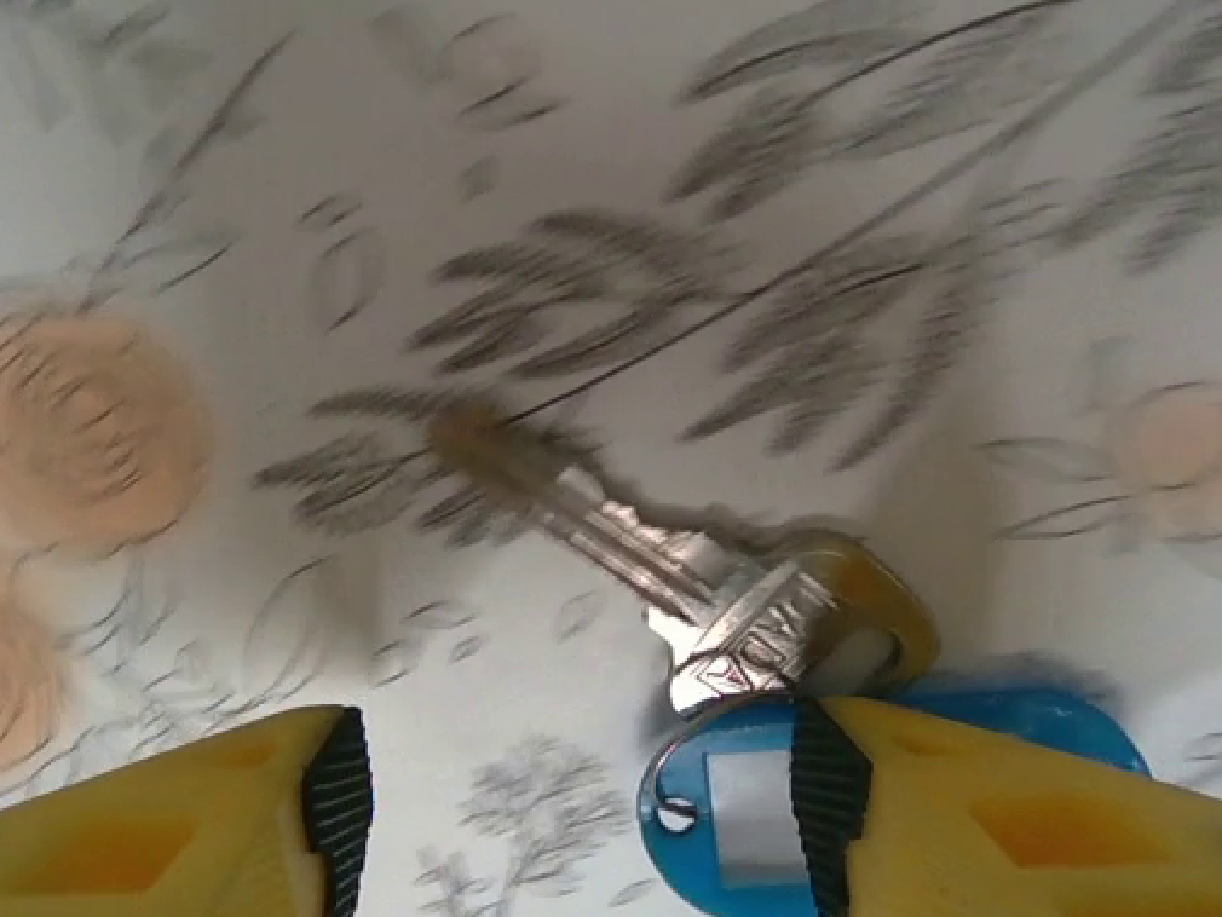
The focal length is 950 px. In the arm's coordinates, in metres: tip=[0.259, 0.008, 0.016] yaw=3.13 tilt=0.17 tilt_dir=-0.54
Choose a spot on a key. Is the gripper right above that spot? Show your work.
Key: pixel (601, 521)
Where the gripper would land: (591, 699)
Gap right in the picture: about 0.002 m
Gap up in the picture: about 0.022 m
Picture right, in the arm's axes = (cos(yaw), sin(yaw)) = (cos(3.13), sin(3.13)) = (-1.000, 0.012)
Picture up, in the arm's axes = (-sin(yaw), cos(yaw)) = (-0.012, -1.000)
Move = gap right * picture right + gap up * picture up = 0.002 * (-1.000, 0.012) + 0.022 * (-0.012, -1.000) = (-0.002, -0.022) m
Target = tip + move = (0.259, 0.008) + (-0.002, -0.022) = (0.257, -0.014) m
Length of the move = sqrt((-0.002)^2 + (-0.022)^2) = 0.022 m
Lined up (within 0.02 m)? 0.022 >= 0.02, so no
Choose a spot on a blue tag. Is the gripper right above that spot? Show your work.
Blue tag: pixel (746, 821)
Where the gripper would land: (591, 699)
Gap right in the picture: about 0.017 m
Gap up in the picture: about -0.012 m
Picture right, in the arm's axes = (cos(yaw), sin(yaw)) = (cos(3.13), sin(3.13)) = (-1.000, 0.012)
Picture up, in the arm's axes = (-sin(yaw), cos(yaw)) = (-0.012, -1.000)
Move = gap right * picture right + gap up * picture up = 0.017 * (-1.000, 0.012) + (-0.012) * (-0.012, -1.000) = (-0.017, 0.012) m
Target = tip + move = (0.259, 0.008) + (-0.017, 0.012) = (0.242, 0.020) m
Length of the move = sqrt((-0.017)^2 + 0.012^2) = 0.021 m
Lined up (within 0.02 m)? 0.021 >= 0.02, so no
